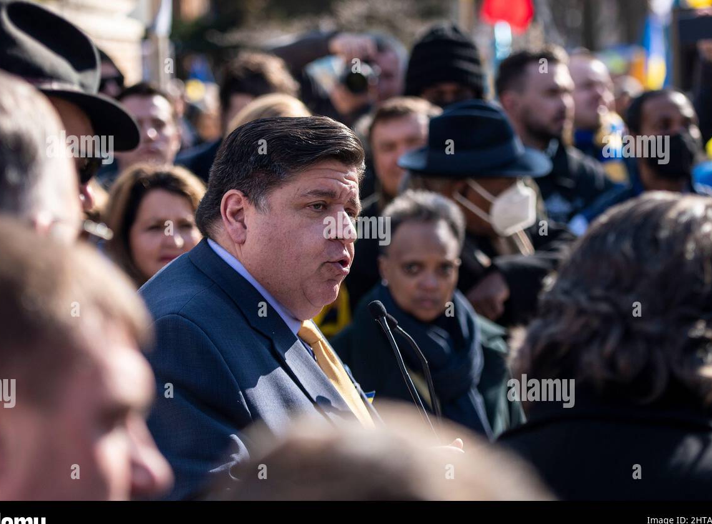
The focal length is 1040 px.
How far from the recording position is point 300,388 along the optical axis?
259 centimetres

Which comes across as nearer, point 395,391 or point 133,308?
point 133,308

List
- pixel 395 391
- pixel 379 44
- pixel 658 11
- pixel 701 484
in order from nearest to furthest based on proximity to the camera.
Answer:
pixel 701 484 → pixel 395 391 → pixel 379 44 → pixel 658 11

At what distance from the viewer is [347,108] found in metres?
7.01

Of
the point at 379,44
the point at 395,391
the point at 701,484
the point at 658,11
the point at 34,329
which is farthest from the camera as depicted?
the point at 658,11

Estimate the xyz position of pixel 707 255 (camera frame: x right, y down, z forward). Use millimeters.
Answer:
(641, -11, 1897)

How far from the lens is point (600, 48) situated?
28.4 meters

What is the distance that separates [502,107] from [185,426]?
4.21 meters

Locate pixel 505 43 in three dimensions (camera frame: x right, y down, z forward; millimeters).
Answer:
(1711, -2496, 11879)

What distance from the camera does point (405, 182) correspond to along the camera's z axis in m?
5.05

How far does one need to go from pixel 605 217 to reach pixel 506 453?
51 cm

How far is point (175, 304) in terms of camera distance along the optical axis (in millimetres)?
2546

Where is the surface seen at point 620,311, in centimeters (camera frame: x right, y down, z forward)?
(48, 9, 191)

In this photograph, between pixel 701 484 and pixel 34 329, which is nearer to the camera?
pixel 34 329

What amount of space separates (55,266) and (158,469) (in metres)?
0.30

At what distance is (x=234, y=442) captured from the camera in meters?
2.38

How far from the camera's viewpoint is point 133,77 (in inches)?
477

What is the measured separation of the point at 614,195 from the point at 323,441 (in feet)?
16.0

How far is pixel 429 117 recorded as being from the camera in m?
5.36

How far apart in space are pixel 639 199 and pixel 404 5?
2329 cm

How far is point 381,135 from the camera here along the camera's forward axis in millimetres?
5408

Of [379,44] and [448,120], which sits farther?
[379,44]

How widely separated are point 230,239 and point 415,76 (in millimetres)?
3709
